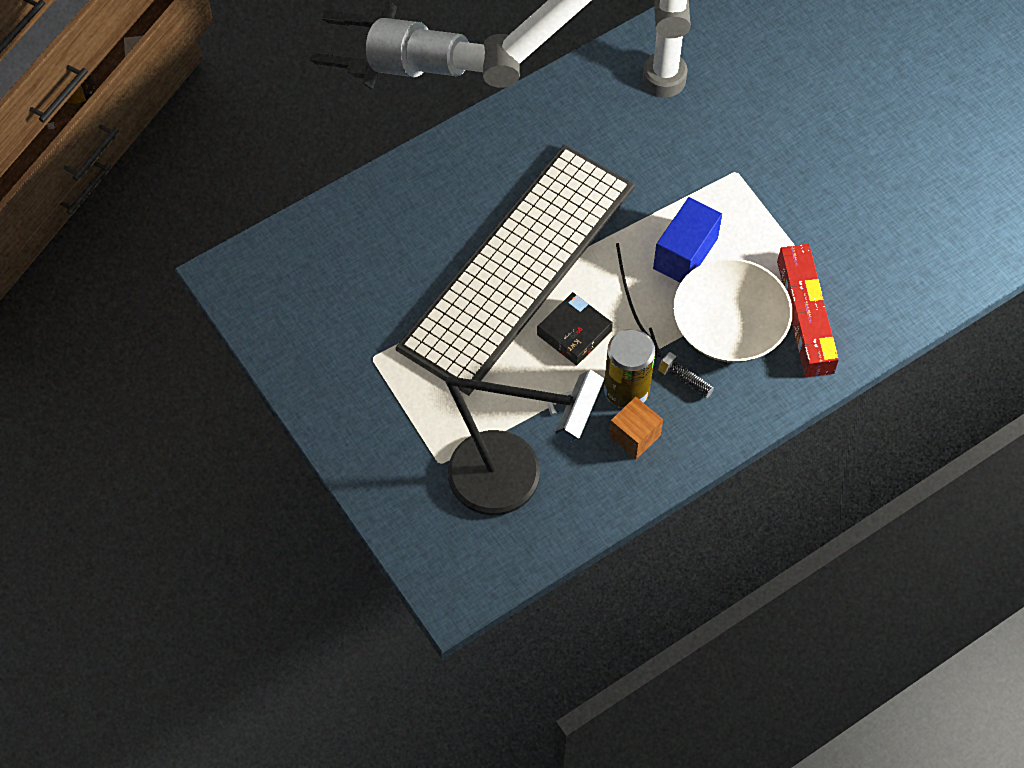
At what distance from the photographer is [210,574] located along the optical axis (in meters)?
3.274

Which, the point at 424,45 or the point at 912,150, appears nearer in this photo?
the point at 424,45

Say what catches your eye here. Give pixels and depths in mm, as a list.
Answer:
- block (687, 239): 2794 mm
- can (628, 367): 2638 mm

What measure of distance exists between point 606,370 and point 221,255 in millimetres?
615

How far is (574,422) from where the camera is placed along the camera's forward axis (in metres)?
2.391

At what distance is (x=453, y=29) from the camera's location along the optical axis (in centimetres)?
382.1

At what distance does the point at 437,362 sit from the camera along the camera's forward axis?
2.763 metres

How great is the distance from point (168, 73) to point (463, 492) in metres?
1.290

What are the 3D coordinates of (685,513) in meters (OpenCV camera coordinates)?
(0.300, 0.224, 3.329)

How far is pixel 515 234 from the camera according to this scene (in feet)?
9.399

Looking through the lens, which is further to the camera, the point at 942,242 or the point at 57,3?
the point at 57,3

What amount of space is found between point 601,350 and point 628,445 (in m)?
0.168

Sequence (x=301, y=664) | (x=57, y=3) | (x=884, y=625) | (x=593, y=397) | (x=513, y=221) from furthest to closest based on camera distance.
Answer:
(x=57, y=3) > (x=301, y=664) > (x=513, y=221) > (x=884, y=625) > (x=593, y=397)

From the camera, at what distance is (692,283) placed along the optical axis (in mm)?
2797

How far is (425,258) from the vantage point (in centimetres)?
286.3

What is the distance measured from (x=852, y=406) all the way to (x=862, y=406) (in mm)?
18

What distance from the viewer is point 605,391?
2740 mm

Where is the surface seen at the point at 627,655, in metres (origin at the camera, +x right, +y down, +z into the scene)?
(0.193, 0.453, 3.208)
